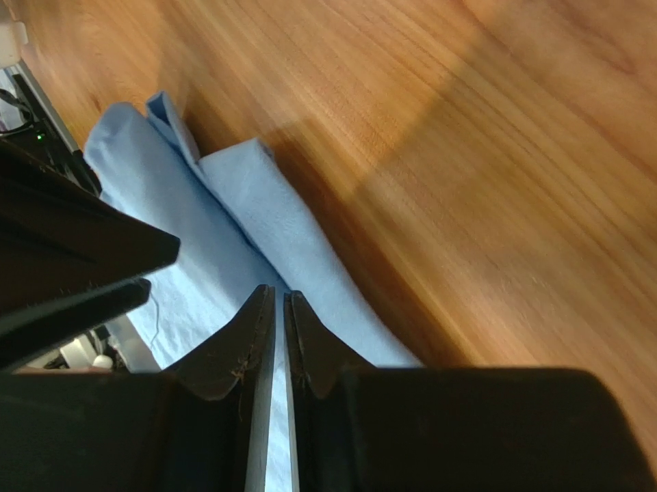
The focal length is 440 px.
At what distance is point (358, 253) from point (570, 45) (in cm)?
10.0

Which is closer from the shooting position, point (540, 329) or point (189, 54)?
point (540, 329)

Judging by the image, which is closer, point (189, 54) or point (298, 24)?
point (298, 24)

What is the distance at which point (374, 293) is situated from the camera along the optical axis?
182mm

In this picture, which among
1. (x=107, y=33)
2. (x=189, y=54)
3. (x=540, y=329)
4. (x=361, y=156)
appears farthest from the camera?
(x=107, y=33)

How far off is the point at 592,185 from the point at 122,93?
285 millimetres

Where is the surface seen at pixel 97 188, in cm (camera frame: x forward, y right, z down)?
(44.7, -24.7, -6.1)

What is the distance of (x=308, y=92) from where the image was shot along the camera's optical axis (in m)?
0.159

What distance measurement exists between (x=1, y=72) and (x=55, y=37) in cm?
30.3

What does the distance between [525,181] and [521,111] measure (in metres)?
0.018

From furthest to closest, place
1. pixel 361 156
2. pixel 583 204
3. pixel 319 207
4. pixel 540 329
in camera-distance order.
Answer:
1. pixel 319 207
2. pixel 361 156
3. pixel 540 329
4. pixel 583 204

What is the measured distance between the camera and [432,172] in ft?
0.449

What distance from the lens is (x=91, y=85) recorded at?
327 mm

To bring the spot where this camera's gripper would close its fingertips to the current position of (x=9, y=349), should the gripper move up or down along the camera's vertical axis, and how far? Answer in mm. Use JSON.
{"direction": "down", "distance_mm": 24}

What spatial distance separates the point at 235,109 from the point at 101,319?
0.112 meters

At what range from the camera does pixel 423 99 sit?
0.128m

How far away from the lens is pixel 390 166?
0.147m

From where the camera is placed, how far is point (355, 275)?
0.611ft

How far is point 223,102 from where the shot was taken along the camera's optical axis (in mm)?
202

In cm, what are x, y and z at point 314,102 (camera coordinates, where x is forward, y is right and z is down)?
(15.9, -0.5, -5.2)

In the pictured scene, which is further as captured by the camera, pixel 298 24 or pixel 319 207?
pixel 319 207

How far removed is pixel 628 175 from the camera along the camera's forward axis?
0.101m

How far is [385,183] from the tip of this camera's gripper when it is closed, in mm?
53

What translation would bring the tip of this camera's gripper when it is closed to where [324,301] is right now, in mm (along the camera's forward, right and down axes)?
(31, 15, 6)

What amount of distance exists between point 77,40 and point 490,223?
328mm

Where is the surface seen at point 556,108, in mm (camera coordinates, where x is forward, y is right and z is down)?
(105, 51, -31)

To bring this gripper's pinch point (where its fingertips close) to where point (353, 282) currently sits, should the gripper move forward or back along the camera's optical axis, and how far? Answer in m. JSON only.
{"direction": "forward", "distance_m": 0.040}
